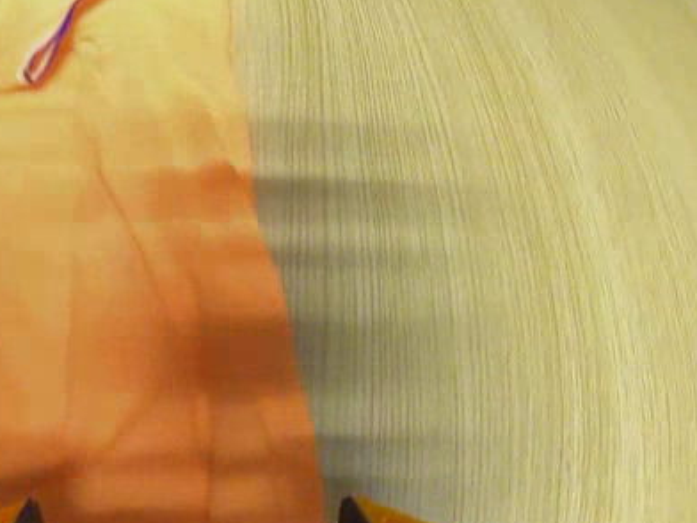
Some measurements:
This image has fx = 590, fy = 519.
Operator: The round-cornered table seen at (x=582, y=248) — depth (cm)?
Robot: 26.8 centimetres from the camera.
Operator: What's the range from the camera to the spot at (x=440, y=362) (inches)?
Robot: I'd say 8.8 inches.
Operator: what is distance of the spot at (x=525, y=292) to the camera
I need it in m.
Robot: Its depth is about 0.248 metres.
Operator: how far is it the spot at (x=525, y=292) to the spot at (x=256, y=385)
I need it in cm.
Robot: Around 12.7 centimetres, point to point.
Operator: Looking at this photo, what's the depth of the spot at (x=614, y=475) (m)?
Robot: Somewhere near 0.217 metres.
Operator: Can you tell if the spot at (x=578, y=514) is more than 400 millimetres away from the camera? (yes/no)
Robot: no
